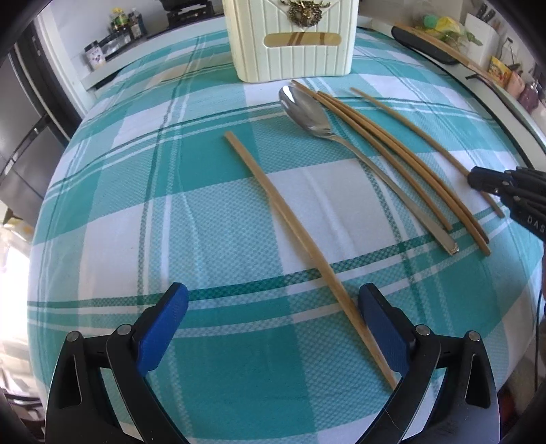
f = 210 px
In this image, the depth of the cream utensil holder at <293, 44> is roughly 0.18 m.
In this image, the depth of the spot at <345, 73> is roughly 0.22 m.
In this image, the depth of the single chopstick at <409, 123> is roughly 0.18 m.
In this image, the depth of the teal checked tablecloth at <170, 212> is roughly 0.14 m.
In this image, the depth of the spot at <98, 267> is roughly 0.13 m.
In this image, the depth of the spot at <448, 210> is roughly 0.13 m.
